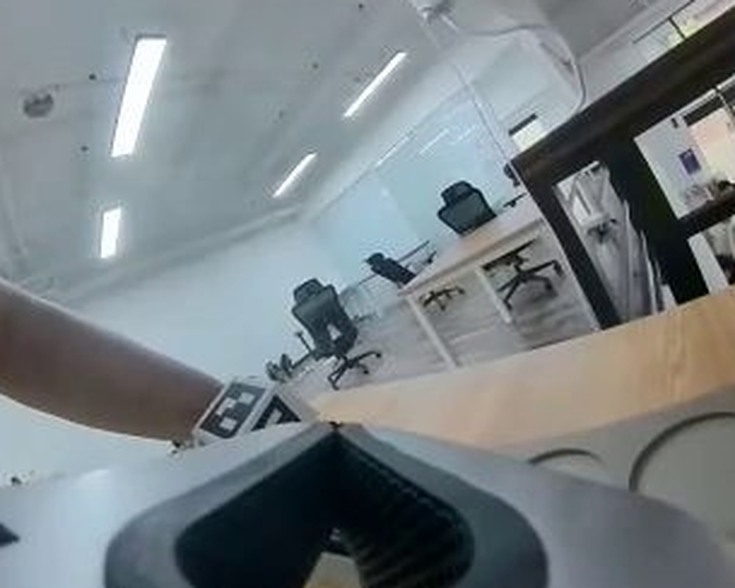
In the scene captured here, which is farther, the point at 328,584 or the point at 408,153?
the point at 408,153

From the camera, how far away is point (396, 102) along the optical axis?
514.0cm

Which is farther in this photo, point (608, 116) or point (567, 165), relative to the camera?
point (567, 165)

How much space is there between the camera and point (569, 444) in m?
0.24

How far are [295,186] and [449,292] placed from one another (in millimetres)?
3296

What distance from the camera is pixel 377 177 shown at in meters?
5.73

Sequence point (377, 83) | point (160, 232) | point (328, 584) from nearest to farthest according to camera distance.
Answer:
point (328, 584), point (377, 83), point (160, 232)

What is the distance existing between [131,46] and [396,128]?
3.91 m

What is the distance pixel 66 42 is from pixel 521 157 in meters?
3.28

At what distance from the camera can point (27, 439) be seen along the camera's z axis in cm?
354.6

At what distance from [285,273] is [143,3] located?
193.96 inches

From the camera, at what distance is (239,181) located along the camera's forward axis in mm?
6048

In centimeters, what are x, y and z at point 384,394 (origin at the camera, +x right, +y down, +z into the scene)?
(3.6, 20.7, 75.0)

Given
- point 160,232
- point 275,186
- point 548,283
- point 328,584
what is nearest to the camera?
point 328,584

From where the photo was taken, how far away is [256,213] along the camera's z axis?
632.9cm

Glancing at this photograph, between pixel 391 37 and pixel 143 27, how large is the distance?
339.6cm

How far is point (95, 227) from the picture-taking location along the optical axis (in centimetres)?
436.4

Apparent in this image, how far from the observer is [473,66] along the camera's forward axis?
4.45 m

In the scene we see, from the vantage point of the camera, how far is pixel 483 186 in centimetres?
488.0

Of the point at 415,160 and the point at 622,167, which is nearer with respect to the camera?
the point at 622,167

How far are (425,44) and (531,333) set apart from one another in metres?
4.43

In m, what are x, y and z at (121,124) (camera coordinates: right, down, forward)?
(-1.766, -1.190, 2.104)

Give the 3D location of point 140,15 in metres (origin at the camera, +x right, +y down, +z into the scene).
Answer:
(-1.813, -2.203, 2.096)
